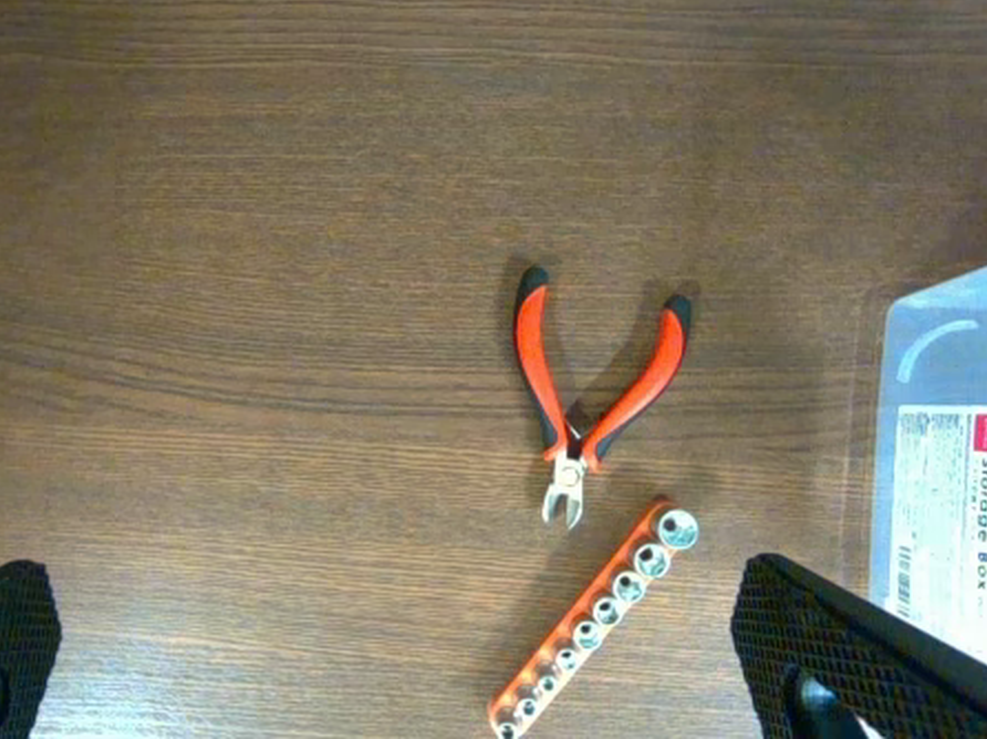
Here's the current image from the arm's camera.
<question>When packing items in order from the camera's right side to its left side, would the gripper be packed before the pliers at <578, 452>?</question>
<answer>no</answer>
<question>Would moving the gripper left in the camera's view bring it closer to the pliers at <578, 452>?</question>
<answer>no</answer>
